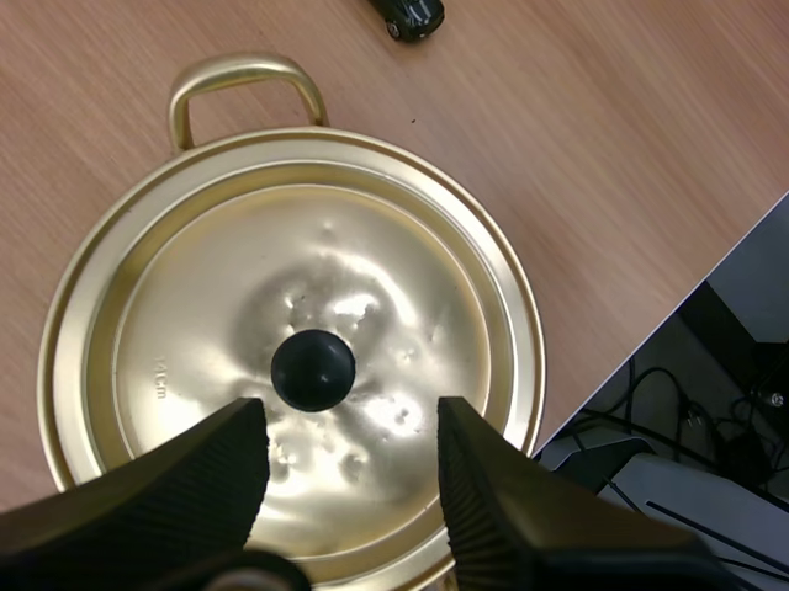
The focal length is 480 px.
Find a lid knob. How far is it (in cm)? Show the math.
Pixel: (313, 369)
Edge pixels: (270, 370), (355, 370)
Apparent span = 355 − 270 = 85 px
True span ≈ 2.8 cm
Depth = focal length × true span / apparent span = 480 × 2.8 / 85 = 15.8 cm
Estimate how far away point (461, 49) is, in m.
0.270
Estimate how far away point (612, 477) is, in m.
0.811
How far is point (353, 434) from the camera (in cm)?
16.4
